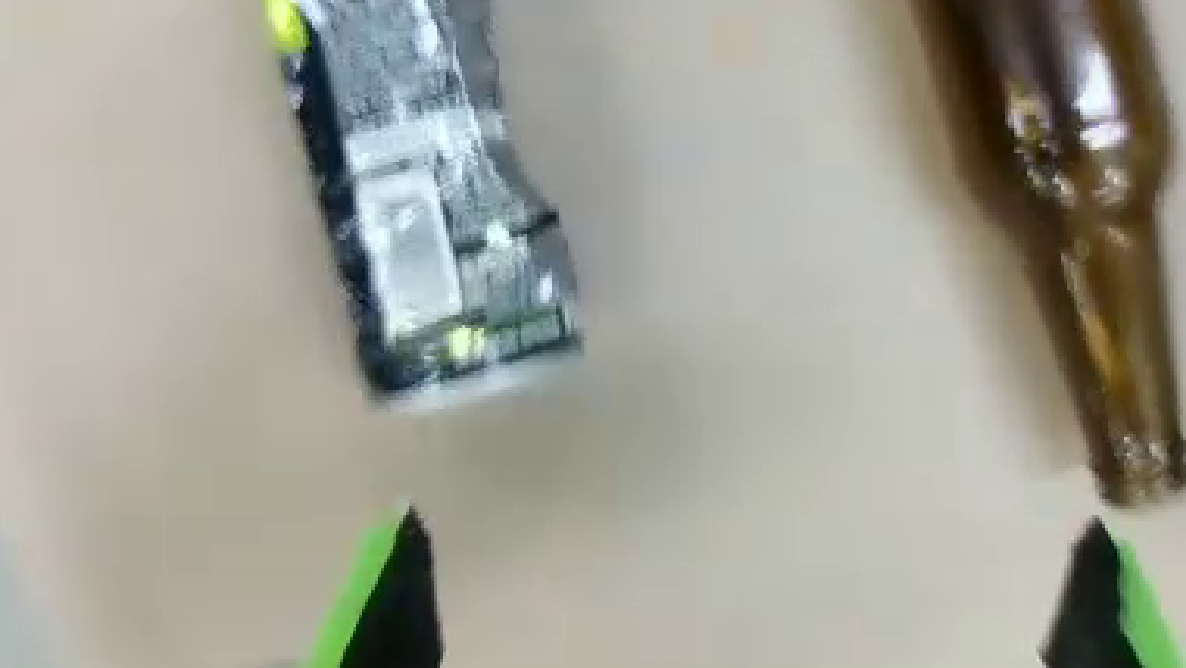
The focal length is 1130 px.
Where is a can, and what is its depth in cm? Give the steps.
Location: (413, 173)
Edge pixels: (305, 154), (501, 102)
Span in the image = sqrt((501 - 305)^2 + (154 - 102)^2) = 203 px
Physical span: about 4.4 cm
Distance = focal length * physical span / span in the image = 1130 * 4.4 / 203 = 24.5 cm
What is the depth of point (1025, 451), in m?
0.299
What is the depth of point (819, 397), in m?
0.292
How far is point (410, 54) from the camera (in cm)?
23.0
